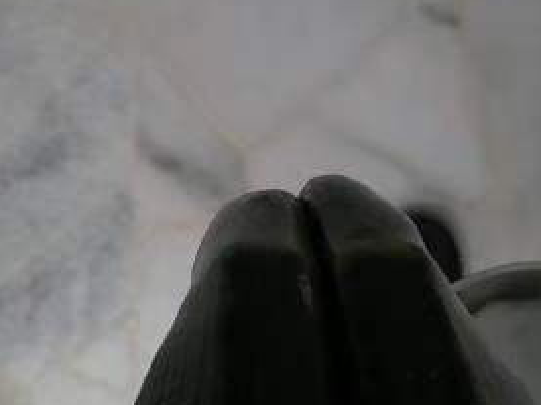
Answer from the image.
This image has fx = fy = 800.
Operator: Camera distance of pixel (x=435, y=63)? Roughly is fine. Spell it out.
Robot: sixty-five centimetres
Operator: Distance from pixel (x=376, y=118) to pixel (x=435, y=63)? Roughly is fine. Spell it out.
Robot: seven centimetres
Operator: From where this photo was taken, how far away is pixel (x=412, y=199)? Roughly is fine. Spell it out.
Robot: sixty-six centimetres
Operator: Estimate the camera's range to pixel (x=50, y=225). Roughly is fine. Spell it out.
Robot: sixty-nine centimetres
